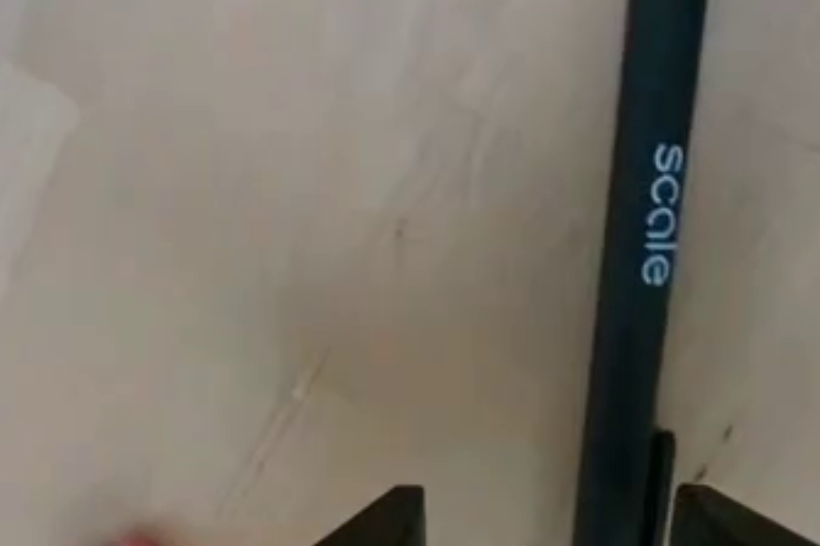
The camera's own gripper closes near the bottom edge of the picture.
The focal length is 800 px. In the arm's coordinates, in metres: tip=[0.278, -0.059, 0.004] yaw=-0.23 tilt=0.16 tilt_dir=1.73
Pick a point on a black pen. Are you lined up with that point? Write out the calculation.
Black pen: at (625, 468)
Spot straight below the gripper: (525, 475)
Offset right in the picture ≈ 0.014 m
Offset up in the picture ≈ 0.004 m
Picture right, in the arm's axes = (cos(yaw), sin(yaw)) = (cos(-0.23), sin(-0.23)) = (0.974, -0.228)
Picture up, in the arm's axes = (-sin(yaw), cos(yaw)) = (0.228, 0.974)
Move = offset right · picture right + offset up · picture up = 0.014 · (0.974, -0.228) + 0.004 · (0.228, 0.974) = (0.015, 0.001) m
Target = tip + move = (0.278, -0.059) + (0.015, 0.001) = (0.293, -0.058) m
Distance to move = √(0.015² + 0.001²) = 0.015 m
Lined up (within 0.02 m)? 0.015 < 0.02, so yes
